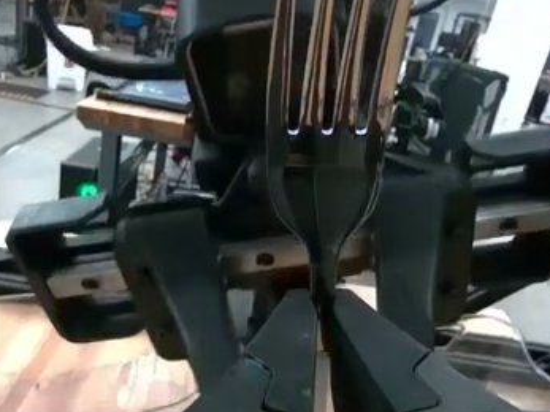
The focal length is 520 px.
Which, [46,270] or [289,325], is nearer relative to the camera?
[289,325]

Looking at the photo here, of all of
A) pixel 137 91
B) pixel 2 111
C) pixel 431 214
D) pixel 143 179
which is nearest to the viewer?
pixel 431 214

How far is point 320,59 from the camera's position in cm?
9.5

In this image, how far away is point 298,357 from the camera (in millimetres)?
73

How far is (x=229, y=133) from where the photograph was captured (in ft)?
0.537

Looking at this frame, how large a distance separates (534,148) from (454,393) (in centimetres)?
13.0

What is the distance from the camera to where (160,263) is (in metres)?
0.153

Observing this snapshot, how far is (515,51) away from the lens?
4.837 metres

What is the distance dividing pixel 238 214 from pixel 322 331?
0.277 feet

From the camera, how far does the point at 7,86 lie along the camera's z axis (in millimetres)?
4896

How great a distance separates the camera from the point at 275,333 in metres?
0.082

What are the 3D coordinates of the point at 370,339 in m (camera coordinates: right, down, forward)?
(0.015, 0.021, 0.079)

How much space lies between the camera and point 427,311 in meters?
0.137

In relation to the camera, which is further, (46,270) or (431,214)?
(46,270)

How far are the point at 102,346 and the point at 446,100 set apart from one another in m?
2.783

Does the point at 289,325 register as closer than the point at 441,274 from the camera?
Yes

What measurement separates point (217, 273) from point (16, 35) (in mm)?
5932

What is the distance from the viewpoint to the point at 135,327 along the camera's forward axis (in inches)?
7.58

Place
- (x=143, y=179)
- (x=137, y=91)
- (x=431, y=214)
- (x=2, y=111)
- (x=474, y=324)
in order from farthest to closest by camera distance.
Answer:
(x=2, y=111)
(x=143, y=179)
(x=137, y=91)
(x=474, y=324)
(x=431, y=214)

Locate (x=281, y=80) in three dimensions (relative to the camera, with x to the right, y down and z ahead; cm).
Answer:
(0.1, -2.3, 9.7)

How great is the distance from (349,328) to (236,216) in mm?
92

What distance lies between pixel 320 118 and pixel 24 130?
167.66 inches

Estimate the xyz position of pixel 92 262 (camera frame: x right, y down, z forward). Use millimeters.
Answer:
(-64, 20, 178)
